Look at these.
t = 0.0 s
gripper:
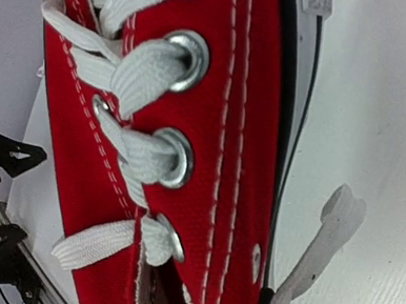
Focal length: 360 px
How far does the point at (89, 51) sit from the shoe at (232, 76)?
4.0 cm.
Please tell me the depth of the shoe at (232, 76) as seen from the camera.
6.5 cm.
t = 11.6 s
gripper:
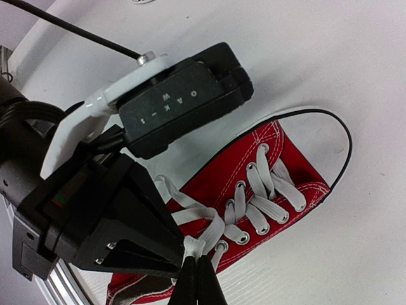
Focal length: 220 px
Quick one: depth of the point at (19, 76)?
32.3 cm.
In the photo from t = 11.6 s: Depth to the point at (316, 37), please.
19.1 cm.
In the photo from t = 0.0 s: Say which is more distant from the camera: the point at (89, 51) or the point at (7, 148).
The point at (7, 148).
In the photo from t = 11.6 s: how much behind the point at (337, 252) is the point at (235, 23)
5.1 cm.
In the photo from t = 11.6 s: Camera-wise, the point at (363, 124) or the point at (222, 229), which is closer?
The point at (222, 229).
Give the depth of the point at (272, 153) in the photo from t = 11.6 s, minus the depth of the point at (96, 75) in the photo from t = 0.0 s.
6.9 cm.
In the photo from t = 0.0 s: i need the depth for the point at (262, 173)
6.9 cm.
